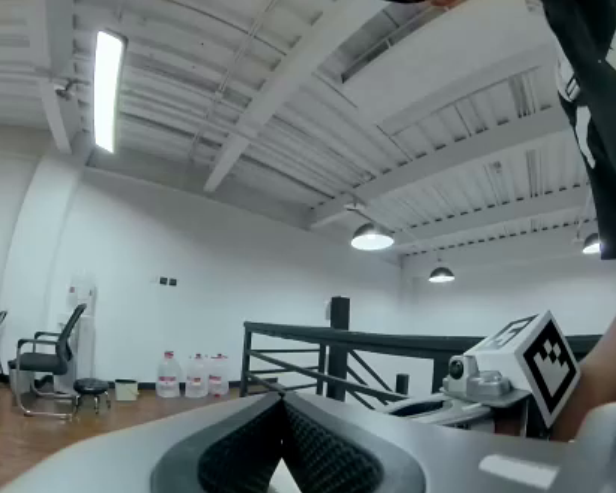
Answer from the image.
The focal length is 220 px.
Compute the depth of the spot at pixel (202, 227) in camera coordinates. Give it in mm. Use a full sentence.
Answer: Looking through the camera, the spot at pixel (202, 227) is about 2734 mm away.
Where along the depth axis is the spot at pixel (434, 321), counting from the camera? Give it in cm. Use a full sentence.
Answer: From the viewpoint of this photo, the spot at pixel (434, 321) is 479.2 cm away.
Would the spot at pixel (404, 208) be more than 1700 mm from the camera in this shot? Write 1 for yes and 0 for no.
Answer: 1
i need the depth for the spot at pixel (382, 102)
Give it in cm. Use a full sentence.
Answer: The spot at pixel (382, 102) appears at a camera distance of 160.3 cm.
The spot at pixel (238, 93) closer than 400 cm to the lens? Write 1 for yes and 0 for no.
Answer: 1
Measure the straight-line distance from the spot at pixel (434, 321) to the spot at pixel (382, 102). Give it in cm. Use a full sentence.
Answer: distance from the spot at pixel (434, 321) to the spot at pixel (382, 102) is roughly 485.0 cm
